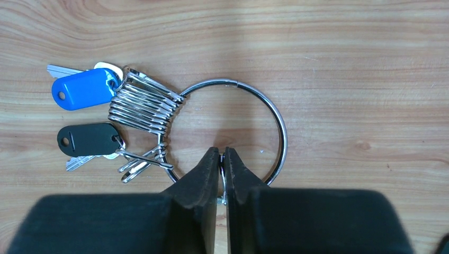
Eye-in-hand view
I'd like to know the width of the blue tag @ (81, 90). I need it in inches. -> The blue tag @ (81, 90): about 0.9 in.
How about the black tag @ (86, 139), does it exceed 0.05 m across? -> No.
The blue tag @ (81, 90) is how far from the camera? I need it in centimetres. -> About 14.6 cm from the camera.
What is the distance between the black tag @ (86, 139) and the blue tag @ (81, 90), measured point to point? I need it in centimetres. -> Approximately 3.4 cm.
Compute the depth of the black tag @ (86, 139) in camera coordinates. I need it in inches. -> 6.1 in.
